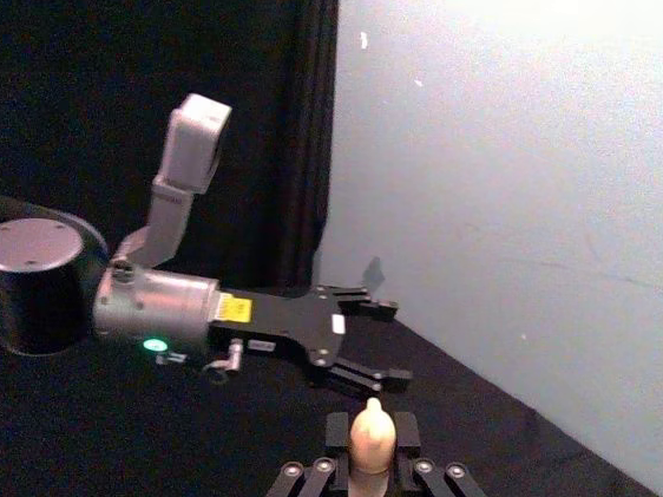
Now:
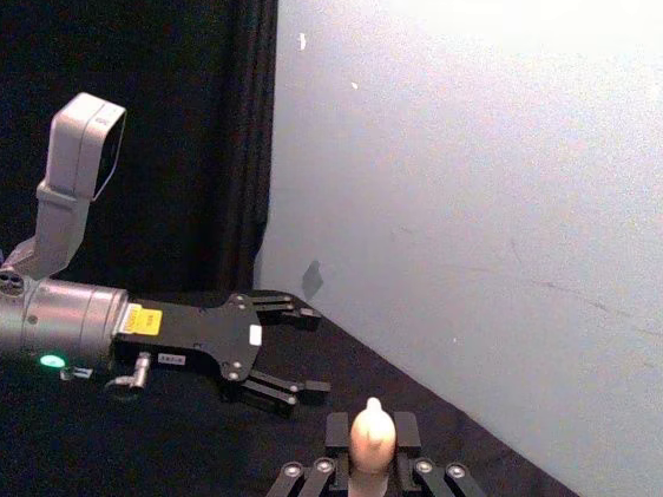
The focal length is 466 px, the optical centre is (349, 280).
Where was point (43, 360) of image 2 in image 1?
[146, 344]
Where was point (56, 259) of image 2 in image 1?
[163, 249]
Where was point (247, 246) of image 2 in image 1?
[306, 243]
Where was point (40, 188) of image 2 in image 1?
[156, 182]
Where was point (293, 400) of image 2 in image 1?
[377, 387]
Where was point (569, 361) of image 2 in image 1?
[650, 359]
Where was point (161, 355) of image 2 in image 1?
[251, 342]
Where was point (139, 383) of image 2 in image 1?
[234, 366]
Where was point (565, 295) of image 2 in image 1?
[646, 290]
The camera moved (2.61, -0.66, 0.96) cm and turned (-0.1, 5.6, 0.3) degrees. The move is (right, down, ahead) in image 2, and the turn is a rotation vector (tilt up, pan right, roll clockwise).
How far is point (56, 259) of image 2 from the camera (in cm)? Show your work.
In image 1: (163, 249)
Lens distortion: small
With the camera's turn undone = (163, 249) rotated by (0.1, -5.6, -0.3) degrees = (108, 248)
Parallax in x = 108 − 56 = 52 px
Pixels from centre = 108 − 349 = -241 px
Depth = (focal length × move right − pixels from centre × move ahead) / parallax = (466 × 2.61 − (-241) × 0.96) / 52 = (1216.26 − (-231.36)) / 52 = 1447.62 / 52 = 27.8 cm
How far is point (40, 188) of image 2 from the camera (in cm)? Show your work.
In image 1: (156, 182)
Lens distortion: small
With the camera's turn undone = (156, 182) rotated by (0.1, -5.6, -0.3) degrees = (100, 178)
Parallax in x = 100 − 40 = 60 px
Pixels from centre = 100 − 349 = -249 px
Depth = (focal length × move right − pixels from centre × move ahead) / parallax = (466 × 2.61 − (-249) × 0.96) / 60 = (1216.26 − (-239.04)) / 60 = 1455.3 / 60 = 24.3 cm
